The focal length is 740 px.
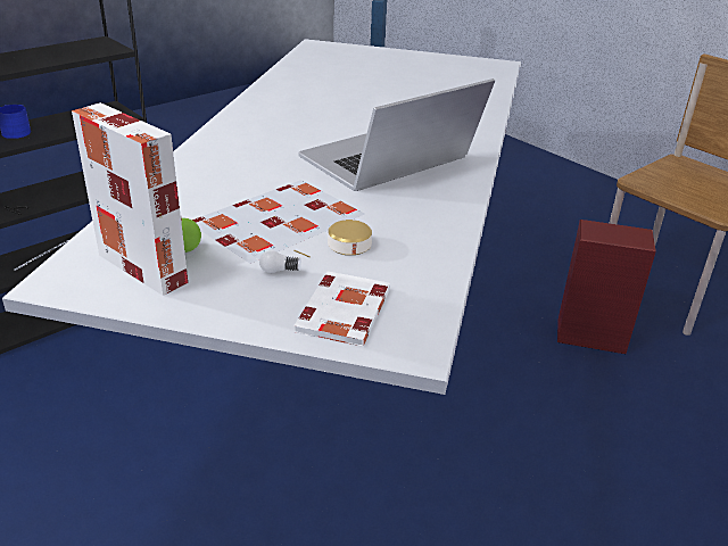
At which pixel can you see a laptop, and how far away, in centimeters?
(406, 138), 159.8 centimeters

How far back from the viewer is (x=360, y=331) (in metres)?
1.179

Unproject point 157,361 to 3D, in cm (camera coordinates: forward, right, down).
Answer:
(244.7, -68.5, 29.3)

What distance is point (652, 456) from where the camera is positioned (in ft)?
7.095

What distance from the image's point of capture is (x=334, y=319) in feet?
3.954

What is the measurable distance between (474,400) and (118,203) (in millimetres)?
1437

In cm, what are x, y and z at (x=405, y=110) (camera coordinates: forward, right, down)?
(152.8, 8.6, -33.6)

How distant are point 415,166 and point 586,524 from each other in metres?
1.055

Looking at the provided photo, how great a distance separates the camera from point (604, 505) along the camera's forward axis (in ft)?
6.581

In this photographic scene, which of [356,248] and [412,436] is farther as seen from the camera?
[412,436]

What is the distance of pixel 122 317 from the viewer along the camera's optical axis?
1.211 metres

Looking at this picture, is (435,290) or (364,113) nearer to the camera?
(435,290)

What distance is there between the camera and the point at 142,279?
4.238 feet

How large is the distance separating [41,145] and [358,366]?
1561 mm

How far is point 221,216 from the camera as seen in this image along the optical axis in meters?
1.508

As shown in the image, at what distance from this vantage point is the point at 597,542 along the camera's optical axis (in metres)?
1.906

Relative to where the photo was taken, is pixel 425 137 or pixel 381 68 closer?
pixel 425 137

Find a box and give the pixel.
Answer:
(132, 196)

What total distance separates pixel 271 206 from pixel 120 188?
0.397 meters

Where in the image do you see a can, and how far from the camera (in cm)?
(349, 237), 138.7 cm
